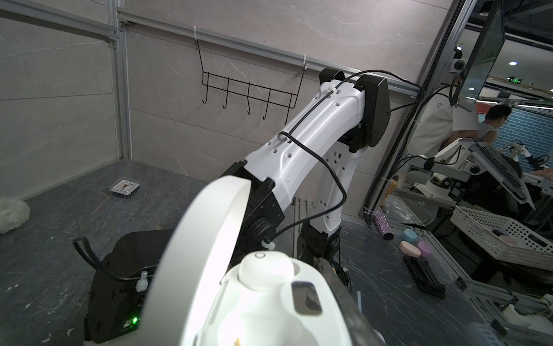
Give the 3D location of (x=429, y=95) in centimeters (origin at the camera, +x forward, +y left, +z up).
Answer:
(59.3, -47.3, 19.7)

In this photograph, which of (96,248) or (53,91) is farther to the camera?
(53,91)

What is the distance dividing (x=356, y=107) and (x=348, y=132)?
0.065 meters

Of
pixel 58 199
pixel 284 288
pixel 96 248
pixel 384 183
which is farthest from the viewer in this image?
pixel 384 183

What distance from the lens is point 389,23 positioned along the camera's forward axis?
575 millimetres

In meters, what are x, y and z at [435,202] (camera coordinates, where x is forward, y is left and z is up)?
(1.087, -0.900, -0.204)

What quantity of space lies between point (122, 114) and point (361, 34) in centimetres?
89.2

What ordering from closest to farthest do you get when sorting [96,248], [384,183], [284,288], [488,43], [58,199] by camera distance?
1. [284,288]
2. [96,248]
3. [488,43]
4. [58,199]
5. [384,183]

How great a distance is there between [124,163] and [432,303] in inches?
42.39

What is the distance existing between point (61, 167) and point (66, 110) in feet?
0.535

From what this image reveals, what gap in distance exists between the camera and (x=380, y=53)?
60.3 cm

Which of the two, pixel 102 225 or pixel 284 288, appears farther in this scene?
pixel 102 225

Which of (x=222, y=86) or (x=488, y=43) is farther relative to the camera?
(x=222, y=86)

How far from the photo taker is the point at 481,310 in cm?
52.1

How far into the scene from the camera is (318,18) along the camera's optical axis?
0.590 m

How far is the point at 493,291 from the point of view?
1.865ft

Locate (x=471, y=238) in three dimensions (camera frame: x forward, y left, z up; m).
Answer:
(0.905, -0.918, -0.330)

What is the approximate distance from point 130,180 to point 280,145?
0.663 m

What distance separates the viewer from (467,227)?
935mm

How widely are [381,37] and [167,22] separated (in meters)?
0.675

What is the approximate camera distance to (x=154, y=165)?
0.833 metres

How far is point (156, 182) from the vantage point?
2.241 feet

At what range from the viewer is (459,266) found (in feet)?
2.193
